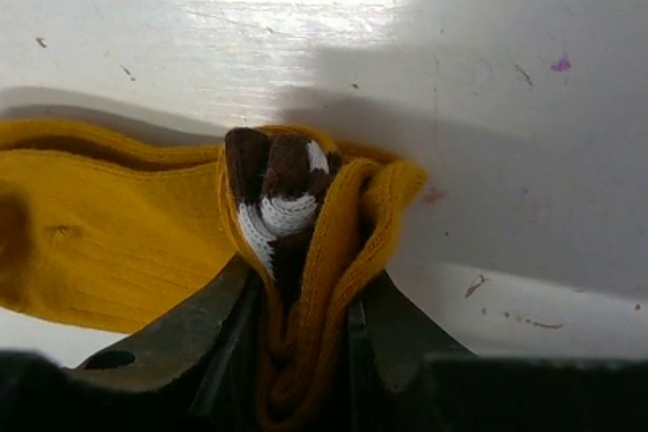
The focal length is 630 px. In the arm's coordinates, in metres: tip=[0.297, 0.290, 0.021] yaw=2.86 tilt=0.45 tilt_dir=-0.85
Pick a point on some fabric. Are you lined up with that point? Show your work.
Fabric: pixel (72, 223)
Going straight down, the gripper lands at: (326, 222)
Error right in the image ~ -0.078 m
Error up in the image ~ -0.018 m
Image right, in the arm's axes = (cos(yaw), sin(yaw)) = (cos(2.86), sin(2.86)) = (-0.961, 0.278)
Image up, in the arm's axes = (-sin(yaw), cos(yaw)) = (-0.278, -0.961)
Move = error right * image right + error up * image up = -0.078 * (-0.961, 0.278) + (-0.018) * (-0.278, -0.961) = (0.080, -0.004) m
New position = tip + move = (0.297, 0.290) + (0.080, -0.004) = (0.377, 0.286) m
Distance to move = sqrt(0.080**2 + (-0.004)**2) = 0.080 m
Lined up (within 0.02 m)? 0.080 >= 0.02, so no
